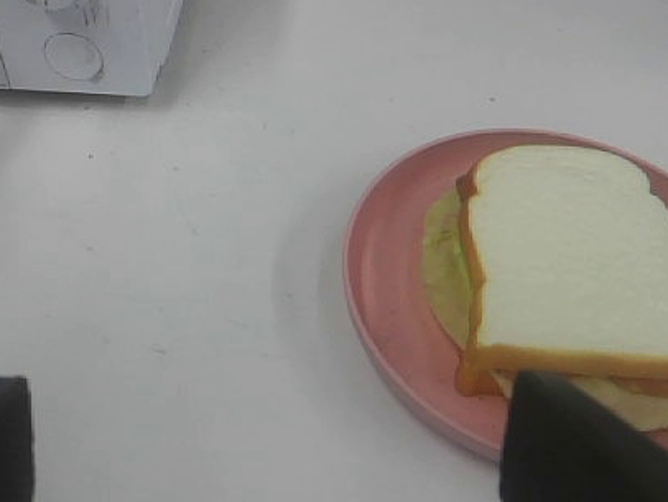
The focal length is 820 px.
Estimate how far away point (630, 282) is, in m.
0.38
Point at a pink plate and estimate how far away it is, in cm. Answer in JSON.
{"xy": [417, 357], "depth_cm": 40.9}
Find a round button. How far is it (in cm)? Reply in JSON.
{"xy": [73, 55], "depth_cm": 51.1}
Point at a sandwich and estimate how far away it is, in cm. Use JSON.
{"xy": [558, 269], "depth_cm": 38.8}
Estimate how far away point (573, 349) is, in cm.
36.2
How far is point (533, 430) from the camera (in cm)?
10.9
